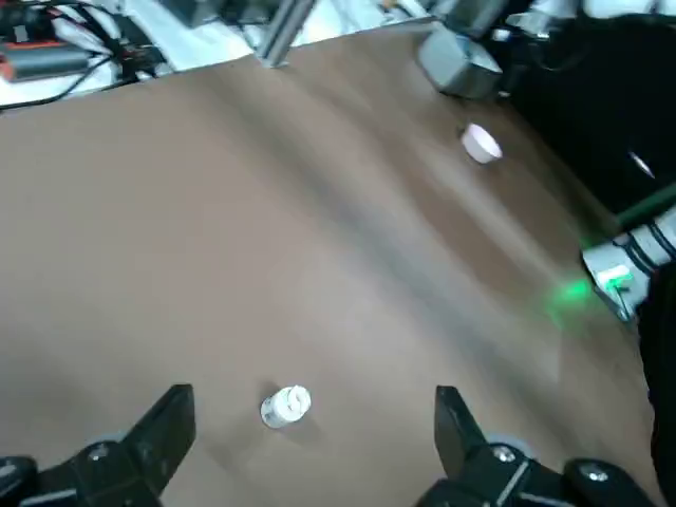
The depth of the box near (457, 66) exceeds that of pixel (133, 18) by 55.6 cm.
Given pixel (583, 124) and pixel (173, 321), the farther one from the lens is pixel (583, 124).
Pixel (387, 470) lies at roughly 49.4 cm from the camera.
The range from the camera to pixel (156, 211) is 48.2 cm.
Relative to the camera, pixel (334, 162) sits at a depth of 73.3 cm.
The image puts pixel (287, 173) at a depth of 64.6 cm.
